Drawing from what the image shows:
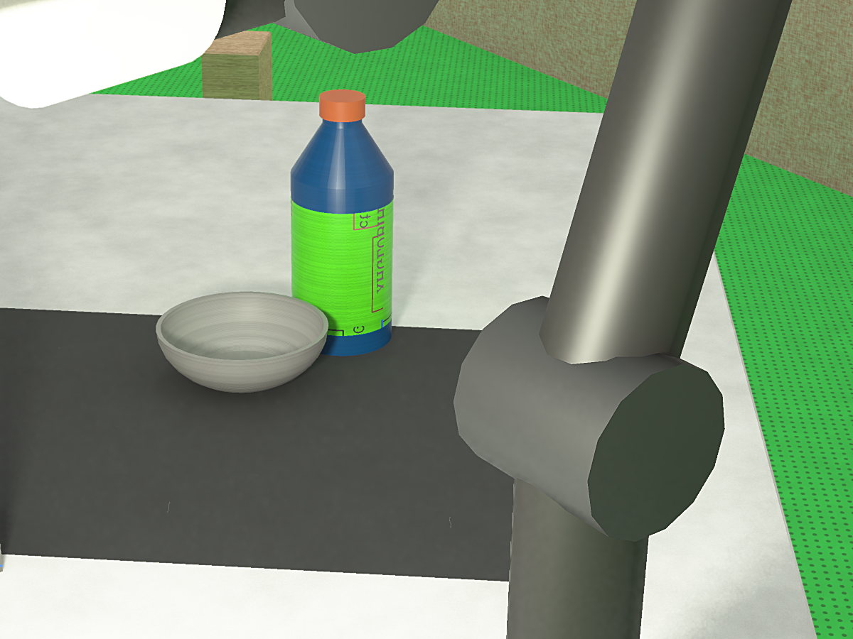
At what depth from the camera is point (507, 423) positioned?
1.995ft

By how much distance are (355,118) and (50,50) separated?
2.048 feet

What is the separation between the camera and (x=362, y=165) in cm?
108.7

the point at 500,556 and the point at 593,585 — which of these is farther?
the point at 500,556

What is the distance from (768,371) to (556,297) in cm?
241.3

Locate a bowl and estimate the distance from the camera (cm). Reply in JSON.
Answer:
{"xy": [242, 339], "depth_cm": 113.0}

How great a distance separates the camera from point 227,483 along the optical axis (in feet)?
3.181

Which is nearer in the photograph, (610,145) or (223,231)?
(610,145)

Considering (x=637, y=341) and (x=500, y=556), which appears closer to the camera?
(x=637, y=341)

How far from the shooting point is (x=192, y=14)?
491 mm

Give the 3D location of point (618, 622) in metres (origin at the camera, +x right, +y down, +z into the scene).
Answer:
(0.072, 0.115, 0.636)

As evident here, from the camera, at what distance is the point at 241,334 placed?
3.709ft

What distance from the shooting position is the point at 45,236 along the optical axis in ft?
4.330

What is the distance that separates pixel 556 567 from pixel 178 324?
0.537 meters

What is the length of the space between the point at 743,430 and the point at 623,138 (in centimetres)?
49.7

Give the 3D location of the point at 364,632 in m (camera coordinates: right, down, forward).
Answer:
(-0.031, 0.156, 0.838)

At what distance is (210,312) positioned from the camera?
1.127m

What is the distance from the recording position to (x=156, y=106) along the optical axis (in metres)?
1.642
